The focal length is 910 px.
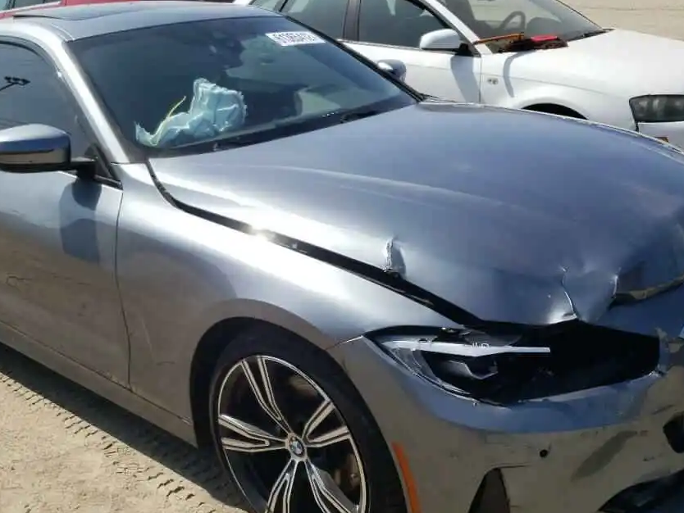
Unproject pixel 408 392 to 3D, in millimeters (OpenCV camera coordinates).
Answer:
(160, 332, 2228)

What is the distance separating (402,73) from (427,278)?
254 cm

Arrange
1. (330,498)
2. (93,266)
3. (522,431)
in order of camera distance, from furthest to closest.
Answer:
(93,266) > (330,498) > (522,431)

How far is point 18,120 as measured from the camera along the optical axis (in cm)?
351

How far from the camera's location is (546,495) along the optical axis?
2203 mm

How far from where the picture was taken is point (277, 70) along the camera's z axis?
370cm

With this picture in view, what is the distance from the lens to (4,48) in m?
3.74

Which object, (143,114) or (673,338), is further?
(143,114)

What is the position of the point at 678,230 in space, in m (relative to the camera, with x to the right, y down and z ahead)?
(0.94, -0.07, 2.61)

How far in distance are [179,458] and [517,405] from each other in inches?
63.4

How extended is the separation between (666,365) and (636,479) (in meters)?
0.29

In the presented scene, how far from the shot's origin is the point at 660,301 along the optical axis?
2388 millimetres

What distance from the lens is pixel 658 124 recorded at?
554cm

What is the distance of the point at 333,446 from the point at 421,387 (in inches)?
16.6

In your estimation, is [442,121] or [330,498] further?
[442,121]

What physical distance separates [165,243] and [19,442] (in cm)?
128

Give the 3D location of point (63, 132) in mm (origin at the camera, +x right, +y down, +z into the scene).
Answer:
(-966, -431, 3114)

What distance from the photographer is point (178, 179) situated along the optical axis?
2.93m

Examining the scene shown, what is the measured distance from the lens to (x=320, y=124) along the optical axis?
134 inches

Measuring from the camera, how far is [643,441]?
2260mm

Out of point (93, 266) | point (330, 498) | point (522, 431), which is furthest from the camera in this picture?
point (93, 266)

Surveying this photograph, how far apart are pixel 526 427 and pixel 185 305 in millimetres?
1090

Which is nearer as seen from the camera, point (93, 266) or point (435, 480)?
point (435, 480)
